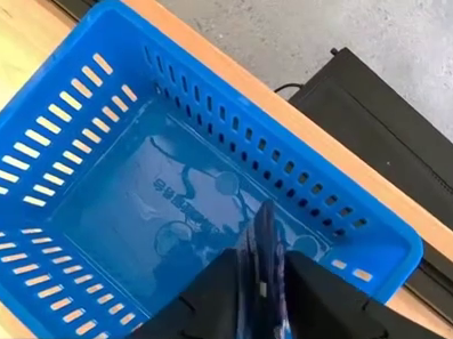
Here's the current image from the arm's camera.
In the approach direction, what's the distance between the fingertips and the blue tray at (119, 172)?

9 cm along the approach axis.

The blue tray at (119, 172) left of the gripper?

Yes

